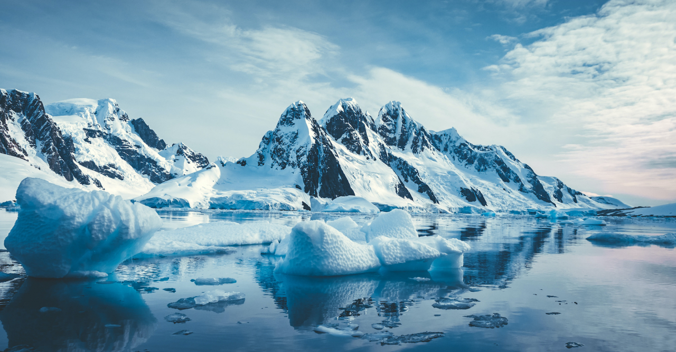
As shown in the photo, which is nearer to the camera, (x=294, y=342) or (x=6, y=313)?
(x=294, y=342)

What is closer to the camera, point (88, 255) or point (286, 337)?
point (286, 337)

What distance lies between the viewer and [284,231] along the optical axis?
69.0ft

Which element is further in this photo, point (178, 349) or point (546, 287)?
point (546, 287)

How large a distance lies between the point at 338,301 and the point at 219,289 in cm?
283

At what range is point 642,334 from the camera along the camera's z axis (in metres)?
6.39

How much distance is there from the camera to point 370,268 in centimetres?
1152

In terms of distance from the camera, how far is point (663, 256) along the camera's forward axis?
17.3m

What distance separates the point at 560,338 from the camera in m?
6.06

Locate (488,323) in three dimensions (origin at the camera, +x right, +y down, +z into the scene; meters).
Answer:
(2.51, 2.47, 6.66)

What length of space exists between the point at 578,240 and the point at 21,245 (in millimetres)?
27494

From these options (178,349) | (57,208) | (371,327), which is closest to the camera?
(178,349)

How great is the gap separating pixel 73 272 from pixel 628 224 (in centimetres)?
6282

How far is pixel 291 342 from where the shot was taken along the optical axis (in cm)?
556

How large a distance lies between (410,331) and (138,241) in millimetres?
7577

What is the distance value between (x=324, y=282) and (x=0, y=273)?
7.87 m

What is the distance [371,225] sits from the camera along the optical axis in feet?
53.6

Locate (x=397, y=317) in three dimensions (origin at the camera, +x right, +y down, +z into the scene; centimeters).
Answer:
(105, 247, 697)

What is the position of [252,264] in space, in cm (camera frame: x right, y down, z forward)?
(-279, 290, 1302)

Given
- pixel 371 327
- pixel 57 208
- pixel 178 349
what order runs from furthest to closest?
pixel 57 208, pixel 371 327, pixel 178 349

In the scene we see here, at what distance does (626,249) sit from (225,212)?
5819 cm

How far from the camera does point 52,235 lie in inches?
355

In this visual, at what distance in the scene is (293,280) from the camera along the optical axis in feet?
34.2
